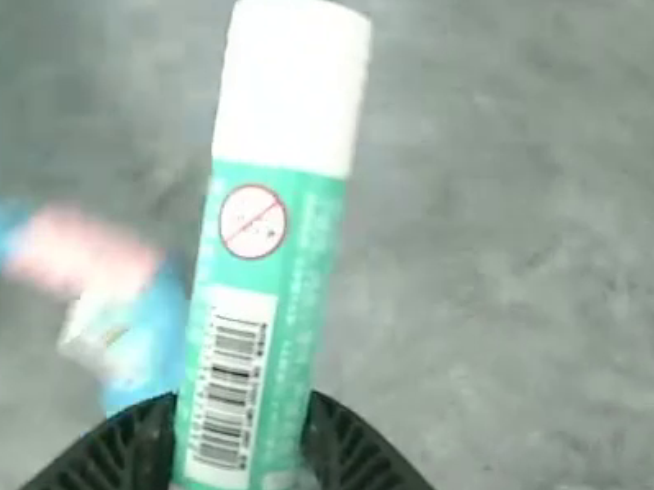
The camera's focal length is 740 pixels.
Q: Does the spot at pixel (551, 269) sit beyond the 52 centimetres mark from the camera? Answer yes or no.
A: No.
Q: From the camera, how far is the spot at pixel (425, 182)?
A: 20.7 centimetres.
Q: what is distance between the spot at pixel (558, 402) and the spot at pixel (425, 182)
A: 7.8 centimetres.
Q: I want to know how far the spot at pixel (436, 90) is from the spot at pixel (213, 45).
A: 6.0 centimetres.
